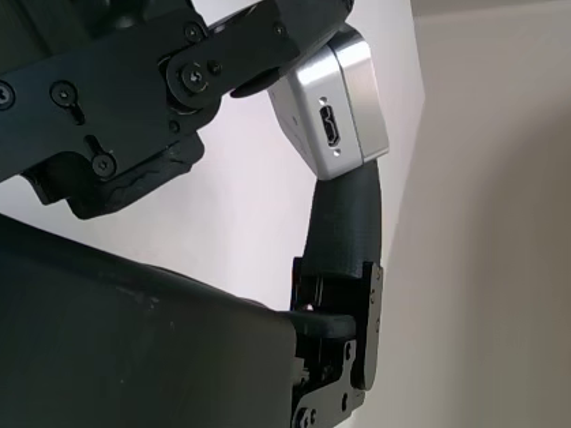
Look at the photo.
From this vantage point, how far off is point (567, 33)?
Close to 107.3 cm.
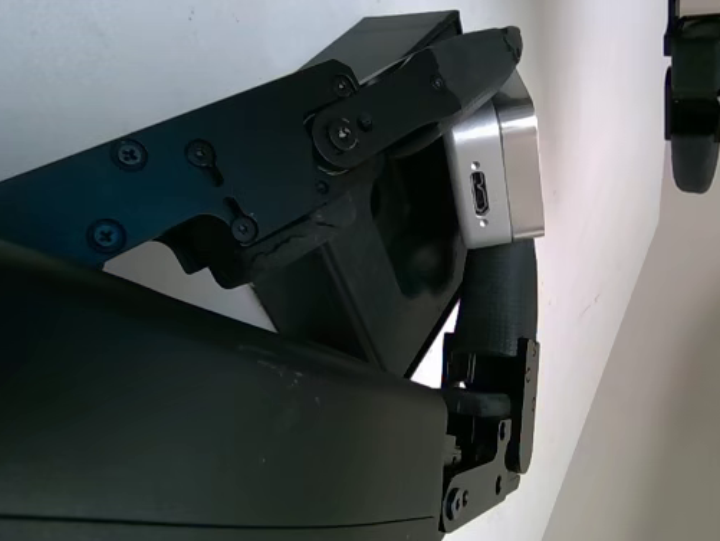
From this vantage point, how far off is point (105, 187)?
Close to 7.0 cm.
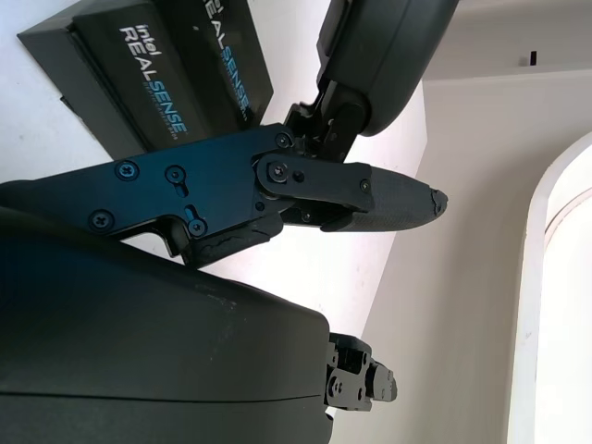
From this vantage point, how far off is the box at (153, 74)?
Close to 17.4 cm.
